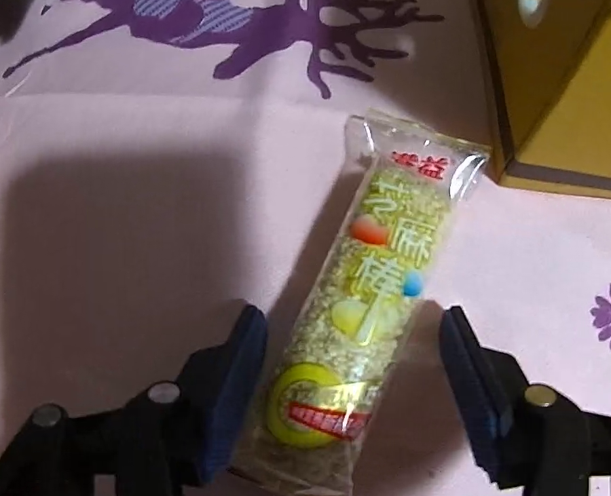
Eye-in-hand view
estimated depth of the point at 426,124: 146 mm
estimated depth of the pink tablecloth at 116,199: 147 mm
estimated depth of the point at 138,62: 169 mm
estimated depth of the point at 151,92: 162 mm
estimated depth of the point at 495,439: 70 mm
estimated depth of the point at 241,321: 112 mm
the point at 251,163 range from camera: 146 mm
